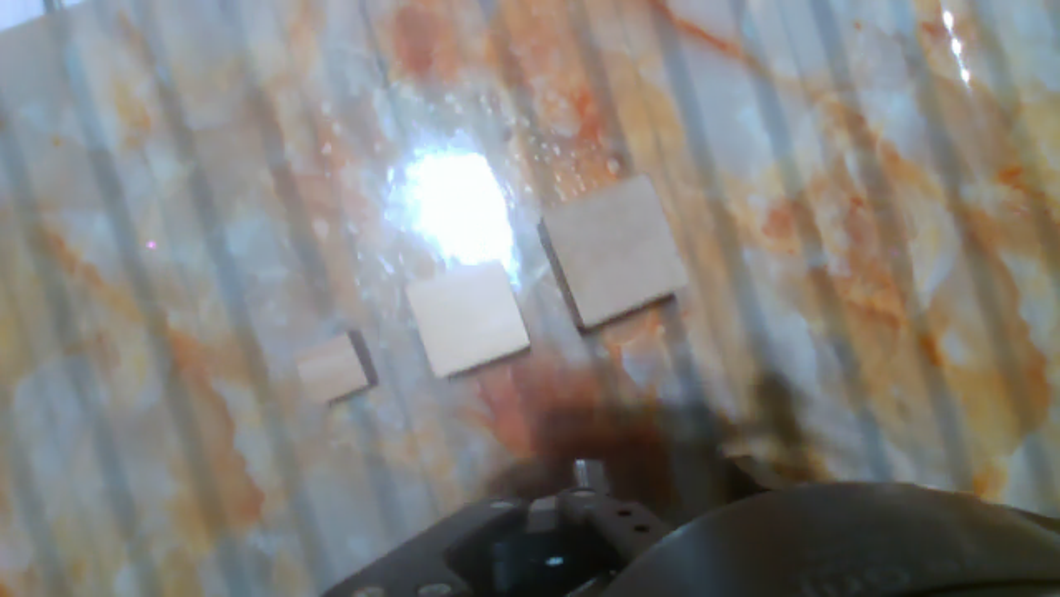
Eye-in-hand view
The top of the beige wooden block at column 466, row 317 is 4.8 centimeters above the table.
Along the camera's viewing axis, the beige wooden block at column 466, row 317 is 37.2 centimeters out.
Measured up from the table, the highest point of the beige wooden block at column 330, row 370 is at 3.1 centimeters.
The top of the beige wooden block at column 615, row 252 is 6.0 centimeters above the table.
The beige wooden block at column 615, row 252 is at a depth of 36.4 centimeters.
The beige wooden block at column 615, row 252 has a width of 5.8 centimeters.
